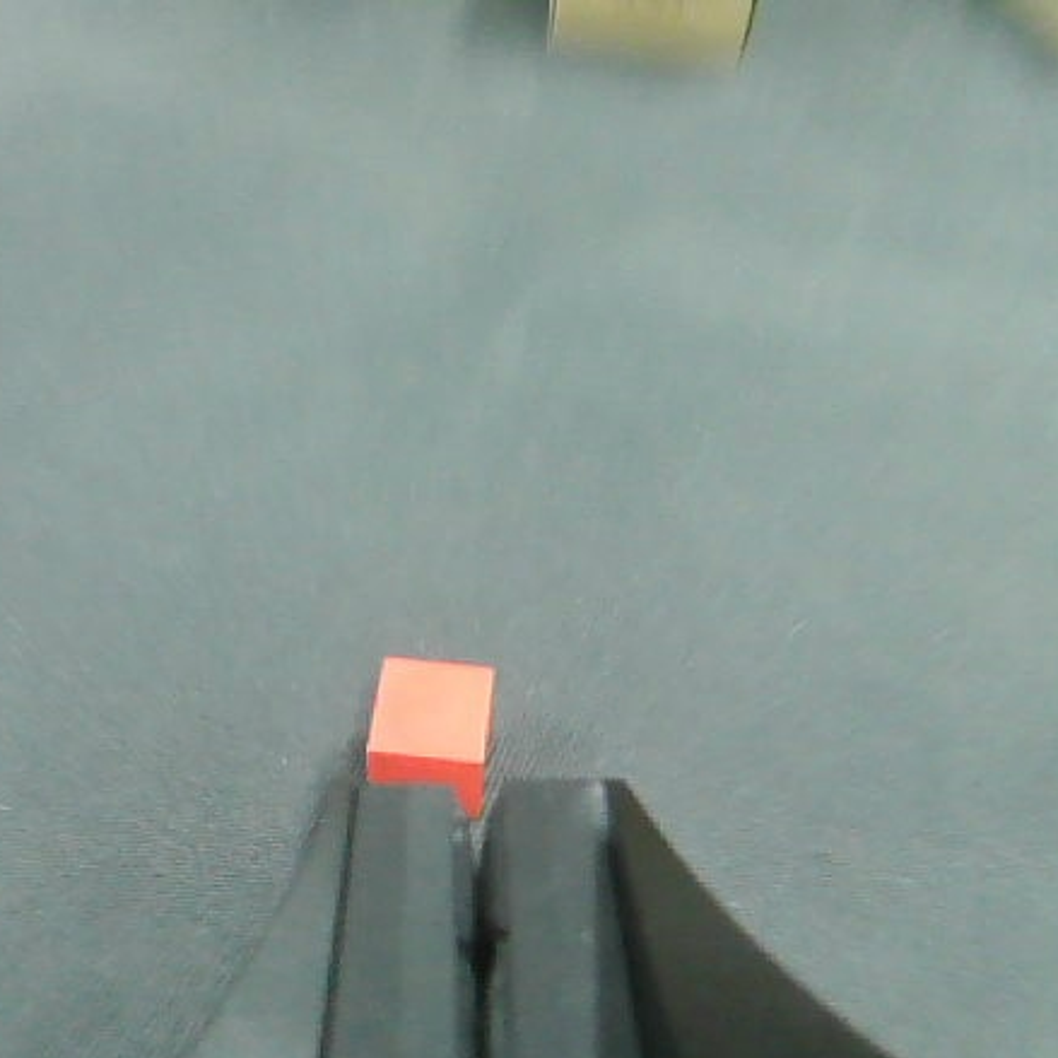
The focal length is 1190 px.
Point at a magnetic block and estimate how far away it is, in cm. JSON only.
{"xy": [430, 733], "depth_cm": 35.9}
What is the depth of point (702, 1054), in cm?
7.6
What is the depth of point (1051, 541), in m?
0.464
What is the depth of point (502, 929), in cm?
9.7
